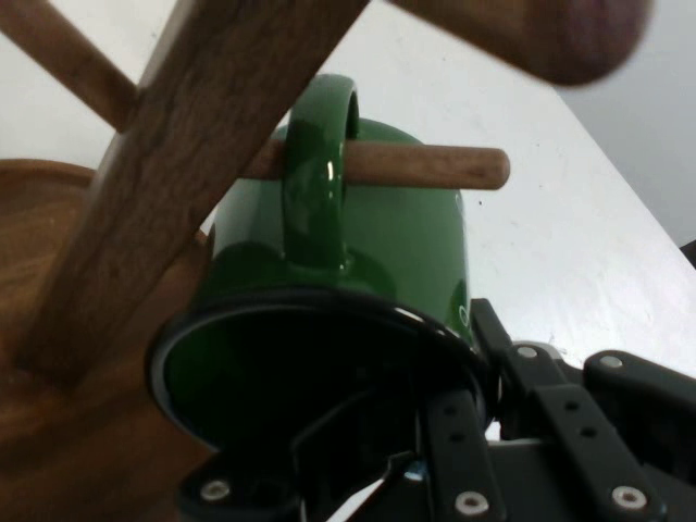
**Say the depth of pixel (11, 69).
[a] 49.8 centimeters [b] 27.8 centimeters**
b

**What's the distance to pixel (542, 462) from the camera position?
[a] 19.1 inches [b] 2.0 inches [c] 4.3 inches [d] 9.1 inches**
c

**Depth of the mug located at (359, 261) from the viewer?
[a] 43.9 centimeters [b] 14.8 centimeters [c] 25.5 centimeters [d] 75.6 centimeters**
b

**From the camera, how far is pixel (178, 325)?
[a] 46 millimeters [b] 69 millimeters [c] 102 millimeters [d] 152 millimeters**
d

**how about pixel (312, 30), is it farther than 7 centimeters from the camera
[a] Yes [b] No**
a

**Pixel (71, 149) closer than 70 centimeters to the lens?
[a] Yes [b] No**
a

